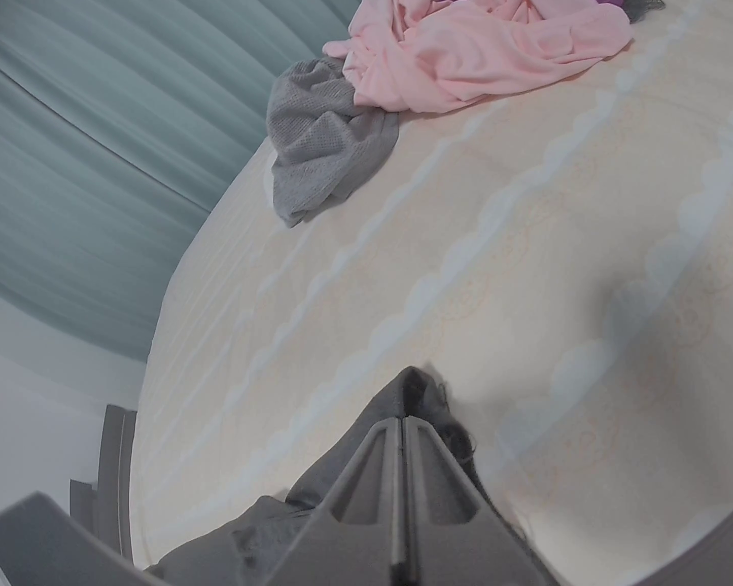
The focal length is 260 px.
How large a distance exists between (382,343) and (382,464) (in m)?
0.075

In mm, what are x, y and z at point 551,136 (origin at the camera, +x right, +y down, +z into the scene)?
(104, -90, 113)

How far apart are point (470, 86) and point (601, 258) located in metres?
0.162

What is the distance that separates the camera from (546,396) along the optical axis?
0.079 metres

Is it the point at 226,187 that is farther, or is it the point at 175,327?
the point at 226,187

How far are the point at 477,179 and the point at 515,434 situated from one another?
13.4cm

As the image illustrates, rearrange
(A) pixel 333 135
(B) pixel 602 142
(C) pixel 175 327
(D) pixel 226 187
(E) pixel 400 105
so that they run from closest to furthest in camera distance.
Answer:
(B) pixel 602 142
(E) pixel 400 105
(A) pixel 333 135
(C) pixel 175 327
(D) pixel 226 187

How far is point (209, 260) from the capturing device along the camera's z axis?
0.571 meters

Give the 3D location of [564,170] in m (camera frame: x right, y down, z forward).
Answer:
(0.099, -0.062, 0.102)

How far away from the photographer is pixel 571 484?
0.061 meters

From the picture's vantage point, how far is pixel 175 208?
126.9cm

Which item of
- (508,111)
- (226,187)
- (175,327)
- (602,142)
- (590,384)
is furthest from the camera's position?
(226,187)

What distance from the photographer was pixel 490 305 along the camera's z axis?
10.7 cm

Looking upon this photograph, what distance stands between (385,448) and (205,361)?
338mm

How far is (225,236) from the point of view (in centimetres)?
54.8

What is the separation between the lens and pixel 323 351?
16.9 cm

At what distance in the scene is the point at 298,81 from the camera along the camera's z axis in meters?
0.208

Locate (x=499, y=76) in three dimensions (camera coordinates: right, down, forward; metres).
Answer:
(0.091, -0.155, 0.138)

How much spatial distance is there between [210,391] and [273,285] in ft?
0.508

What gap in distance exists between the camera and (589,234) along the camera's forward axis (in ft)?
0.281

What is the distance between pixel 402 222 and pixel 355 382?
104 mm

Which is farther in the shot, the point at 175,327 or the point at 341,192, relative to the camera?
the point at 175,327
